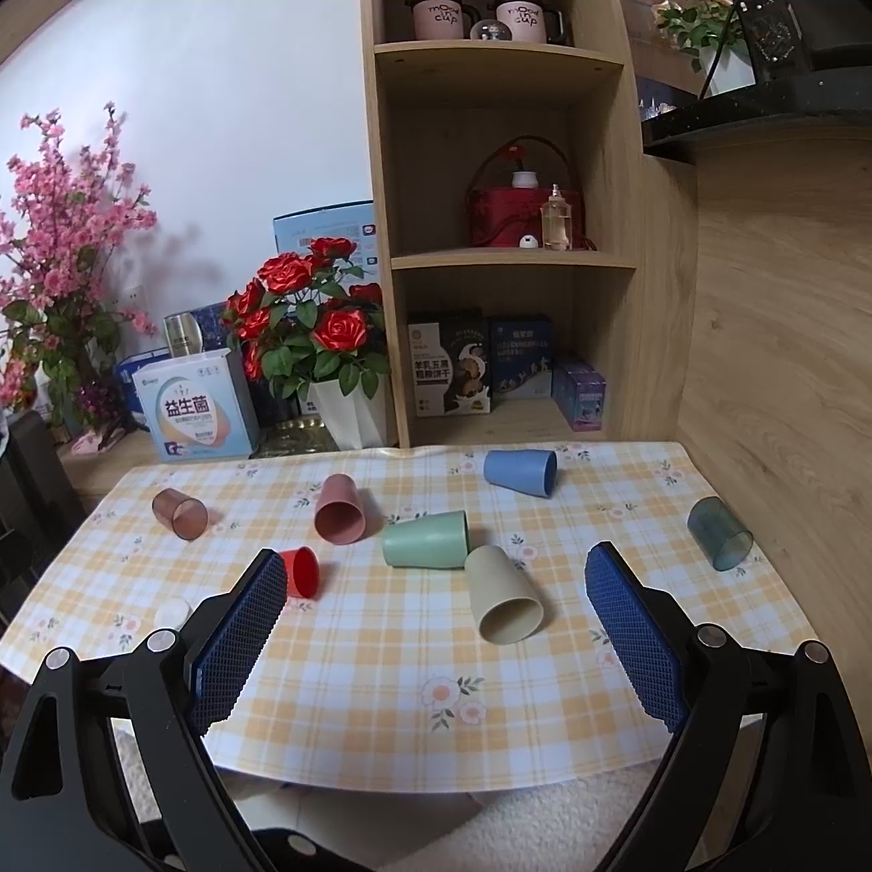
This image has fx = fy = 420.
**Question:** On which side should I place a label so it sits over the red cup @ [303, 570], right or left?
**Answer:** left

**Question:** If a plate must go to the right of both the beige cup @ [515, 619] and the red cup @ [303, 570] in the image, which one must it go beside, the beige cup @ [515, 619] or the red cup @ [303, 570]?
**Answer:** the beige cup

